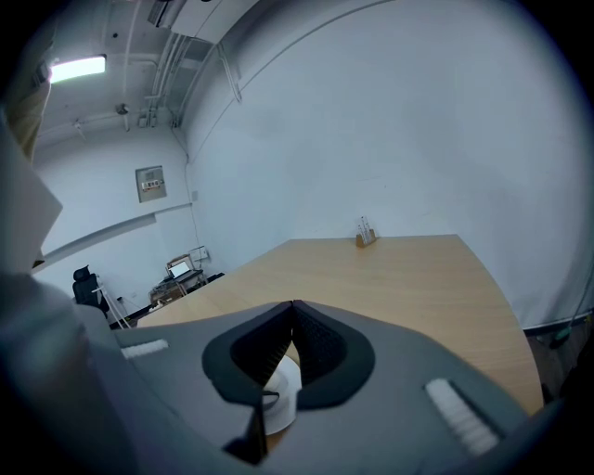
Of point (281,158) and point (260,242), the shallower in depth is point (281,158).
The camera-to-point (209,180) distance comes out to 143cm.
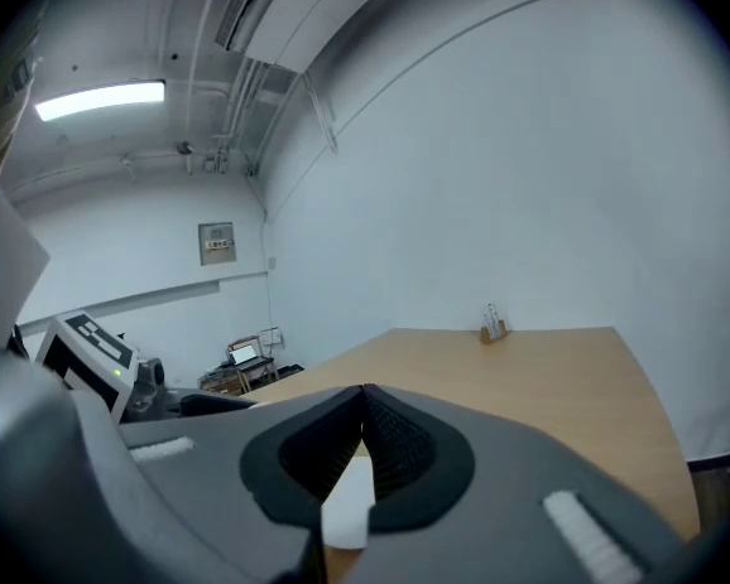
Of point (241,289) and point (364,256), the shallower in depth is point (364,256).
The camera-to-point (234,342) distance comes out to 178cm.
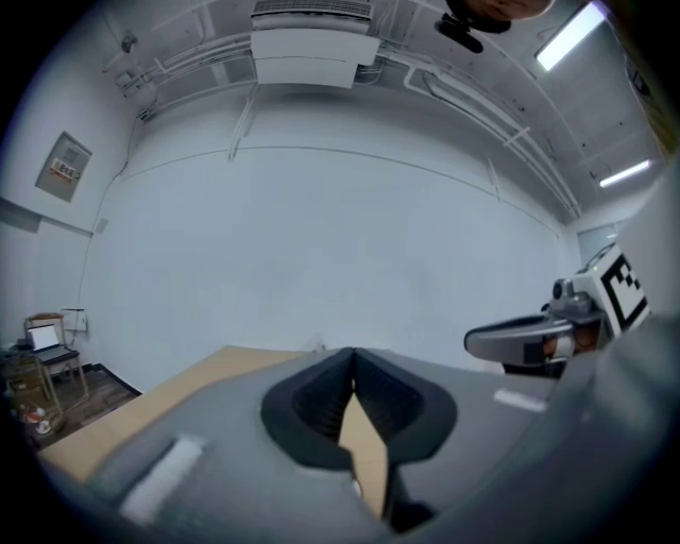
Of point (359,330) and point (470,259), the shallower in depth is point (359,330).
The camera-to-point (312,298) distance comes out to 84cm.
